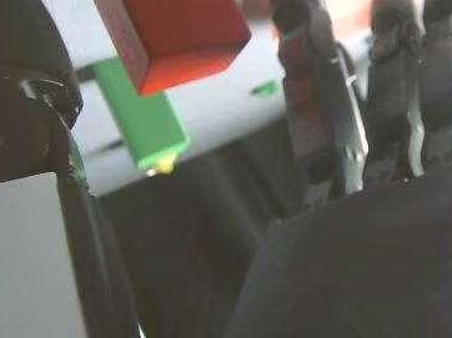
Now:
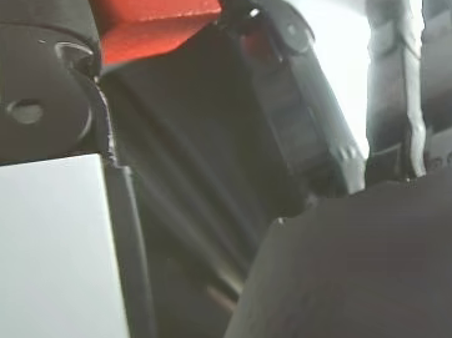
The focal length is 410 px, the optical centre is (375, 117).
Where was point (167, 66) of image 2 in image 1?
[278, 138]
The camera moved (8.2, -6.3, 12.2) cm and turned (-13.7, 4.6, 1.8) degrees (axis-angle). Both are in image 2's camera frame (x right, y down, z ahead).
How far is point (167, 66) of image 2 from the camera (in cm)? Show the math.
In image 1: (278, 138)
Lens distortion: small
With the camera's turn undone = (278, 138) rotated by (13.7, -4.6, -1.8) degrees = (240, 42)
Shift in x = 240 − 167 = 73 px
Pixels from centre = 240 − 375 = -135 px
Depth = (focal length × move right − pixels from centre × move ahead) ÷ shift = (410 × 8.2 − (-135) × 12.2) ÷ 73 = (3362 − (-1647)) ÷ 73 = 5009 ÷ 73 = 68.6 cm
